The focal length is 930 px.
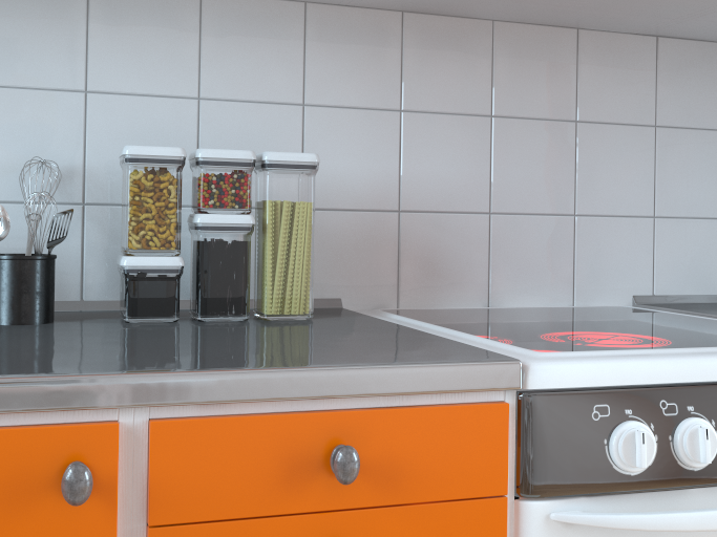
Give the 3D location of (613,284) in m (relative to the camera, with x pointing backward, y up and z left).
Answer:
(-1.88, -0.03, -0.51)

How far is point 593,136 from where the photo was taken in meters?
1.85

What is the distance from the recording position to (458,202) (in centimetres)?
176

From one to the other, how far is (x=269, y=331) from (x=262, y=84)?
1.75 feet

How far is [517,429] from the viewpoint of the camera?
107 centimetres

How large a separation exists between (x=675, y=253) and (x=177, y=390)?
130 centimetres

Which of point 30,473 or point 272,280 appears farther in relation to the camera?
point 272,280

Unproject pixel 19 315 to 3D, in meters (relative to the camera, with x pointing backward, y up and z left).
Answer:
(-1.31, -0.07, 0.48)

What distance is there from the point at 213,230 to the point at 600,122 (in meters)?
0.87

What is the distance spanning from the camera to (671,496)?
3.71ft

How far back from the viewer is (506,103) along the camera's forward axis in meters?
1.78

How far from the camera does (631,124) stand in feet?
6.16

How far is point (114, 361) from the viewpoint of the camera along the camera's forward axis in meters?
0.99

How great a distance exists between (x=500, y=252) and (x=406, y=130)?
300 millimetres

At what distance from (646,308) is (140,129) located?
3.24 feet

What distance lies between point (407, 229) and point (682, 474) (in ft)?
2.45

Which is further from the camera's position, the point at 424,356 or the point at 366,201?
the point at 366,201

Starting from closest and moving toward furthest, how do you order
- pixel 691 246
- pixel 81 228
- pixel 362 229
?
pixel 81 228
pixel 362 229
pixel 691 246

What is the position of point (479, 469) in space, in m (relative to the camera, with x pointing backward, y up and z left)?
(-1.05, -0.22, -0.13)

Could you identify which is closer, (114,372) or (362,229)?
(114,372)

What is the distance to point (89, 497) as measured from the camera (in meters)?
0.91

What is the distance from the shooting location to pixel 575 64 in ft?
5.99

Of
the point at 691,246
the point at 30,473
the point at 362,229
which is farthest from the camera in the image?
the point at 691,246
